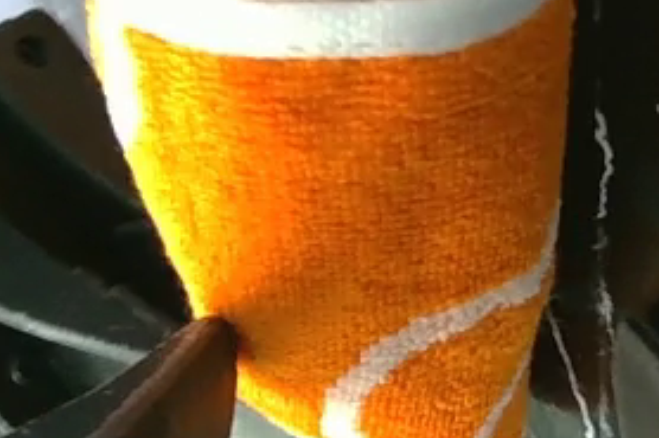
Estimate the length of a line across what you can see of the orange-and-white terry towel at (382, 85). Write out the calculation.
Actual span ≈ 6.0 cm
Opposite edges: (105, 85), (565, 85)
Span in the image = 565 − 105 = 460 px
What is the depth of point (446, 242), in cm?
12.3
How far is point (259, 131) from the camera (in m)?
0.114
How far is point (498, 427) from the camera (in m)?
0.155
